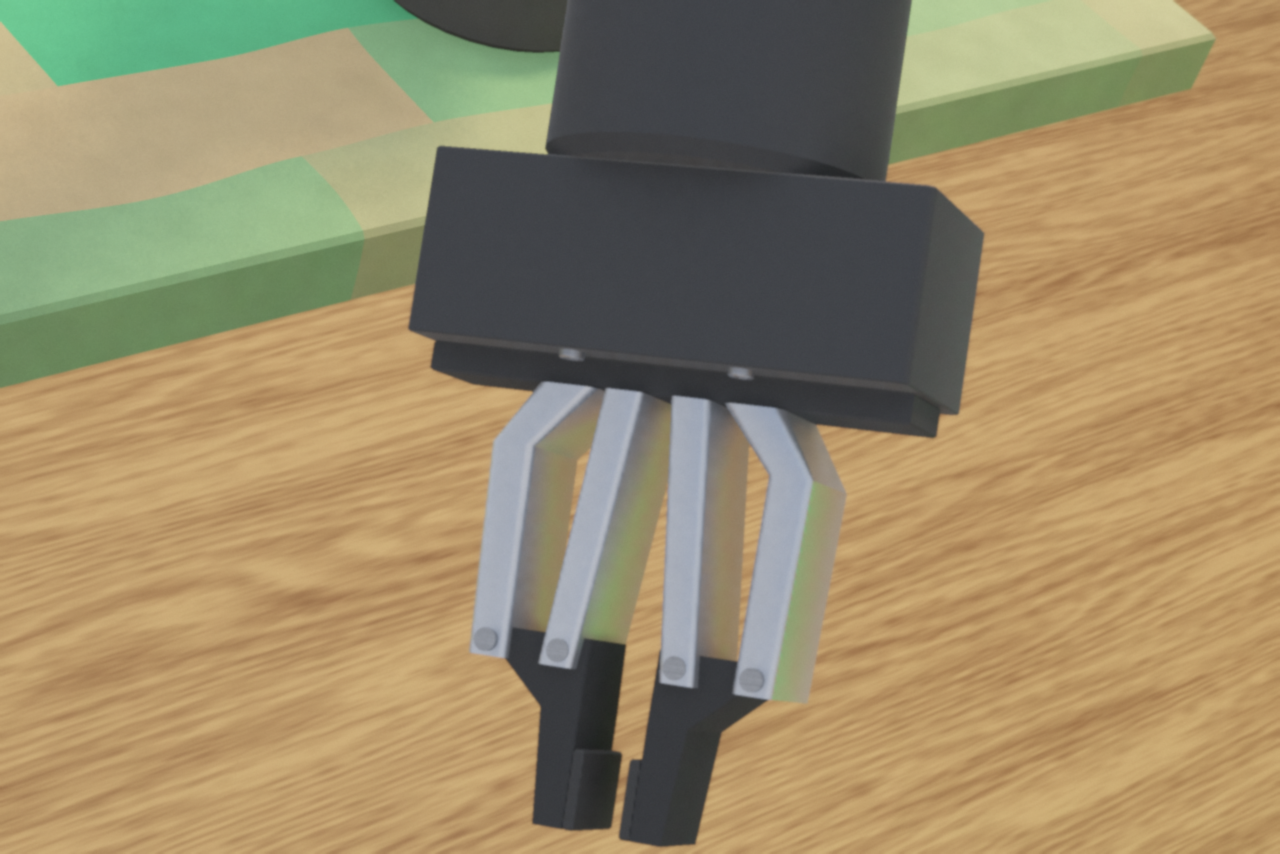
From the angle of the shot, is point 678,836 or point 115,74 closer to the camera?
point 678,836

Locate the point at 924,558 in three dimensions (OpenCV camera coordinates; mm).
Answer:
(239, 110, 2160)

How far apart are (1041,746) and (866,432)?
361 millimetres

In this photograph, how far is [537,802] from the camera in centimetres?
48.4

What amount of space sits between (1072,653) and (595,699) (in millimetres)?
1678

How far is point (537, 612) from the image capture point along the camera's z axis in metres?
0.501

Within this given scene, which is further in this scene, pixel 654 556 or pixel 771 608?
pixel 654 556

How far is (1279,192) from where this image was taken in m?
2.764

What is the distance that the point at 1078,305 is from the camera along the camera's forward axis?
2.501 meters

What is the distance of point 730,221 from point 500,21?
45.2cm

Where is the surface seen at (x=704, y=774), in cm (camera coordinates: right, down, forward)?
(1.2, 6.6, 49.0)

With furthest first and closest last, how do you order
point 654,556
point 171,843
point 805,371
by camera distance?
point 654,556
point 171,843
point 805,371

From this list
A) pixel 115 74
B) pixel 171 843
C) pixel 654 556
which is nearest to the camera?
pixel 115 74

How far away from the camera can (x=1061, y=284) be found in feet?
8.267

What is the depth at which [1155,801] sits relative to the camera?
2.019 meters

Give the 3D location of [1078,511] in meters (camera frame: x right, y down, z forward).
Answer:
(0.386, 0.074, 2.263)

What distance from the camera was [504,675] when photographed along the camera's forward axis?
1930 mm

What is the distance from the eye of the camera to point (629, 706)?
76.44 inches

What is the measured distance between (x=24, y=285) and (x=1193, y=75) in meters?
0.541

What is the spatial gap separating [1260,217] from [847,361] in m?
2.345

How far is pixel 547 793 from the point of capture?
483 millimetres

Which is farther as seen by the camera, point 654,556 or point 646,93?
point 654,556

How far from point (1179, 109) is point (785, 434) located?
2.456 m
